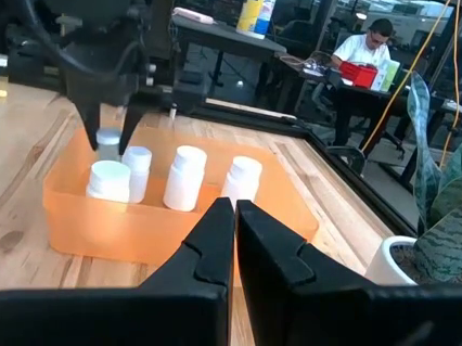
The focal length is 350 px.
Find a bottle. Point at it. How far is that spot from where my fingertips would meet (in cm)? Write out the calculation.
Where the fingertips would meet: at (238, 211), depth: about 10.9 cm
Bottle: at (188, 170), depth: about 40.1 cm
Ahead = object depth - fingertip depth = 40.1 - 10.9 = 29.2 cm
Right of the fingertips: about -2.9 cm
Down from the fingertips: about 0.3 cm
Distance = sqrt(ahead^2 + right^2 + down^2) = sqrt(29.2^2 + (-2.9)^2 + 0.3^2) = 29.3 cm
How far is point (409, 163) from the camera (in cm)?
333.0
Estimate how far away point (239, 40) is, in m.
1.195
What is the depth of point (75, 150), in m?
0.385
